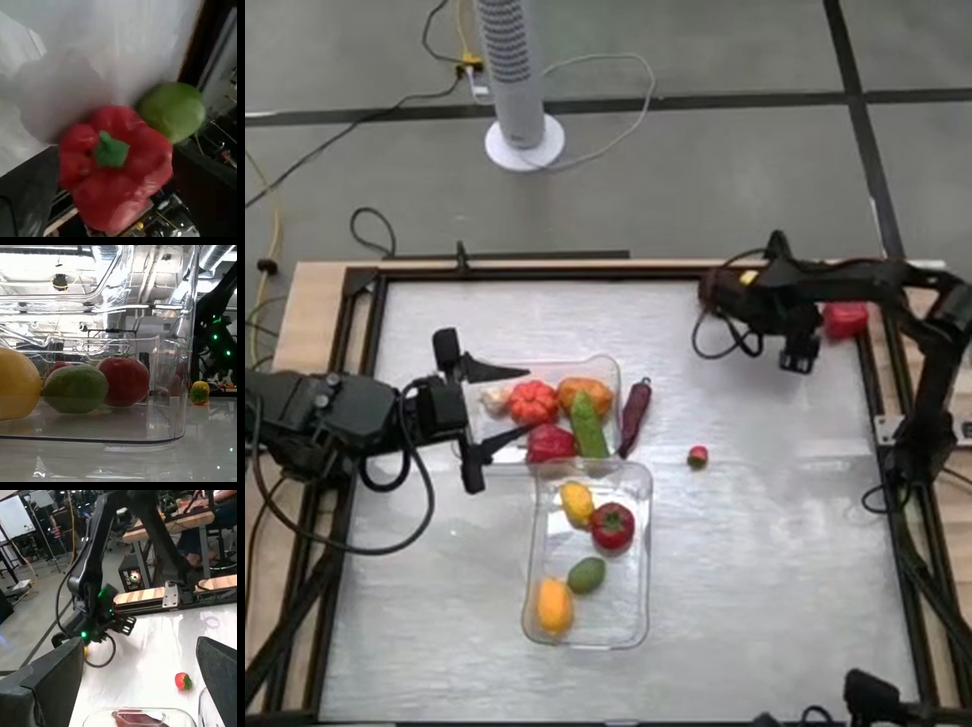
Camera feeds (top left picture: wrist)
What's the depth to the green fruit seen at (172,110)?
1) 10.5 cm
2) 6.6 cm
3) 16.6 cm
3
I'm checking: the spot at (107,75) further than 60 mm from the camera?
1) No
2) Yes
2
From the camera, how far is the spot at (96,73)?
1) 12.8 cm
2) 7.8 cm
1
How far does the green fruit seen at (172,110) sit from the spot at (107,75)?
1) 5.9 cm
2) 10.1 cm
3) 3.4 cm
1
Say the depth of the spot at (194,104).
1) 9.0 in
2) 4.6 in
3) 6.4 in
3
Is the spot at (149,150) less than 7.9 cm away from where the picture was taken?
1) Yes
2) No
2
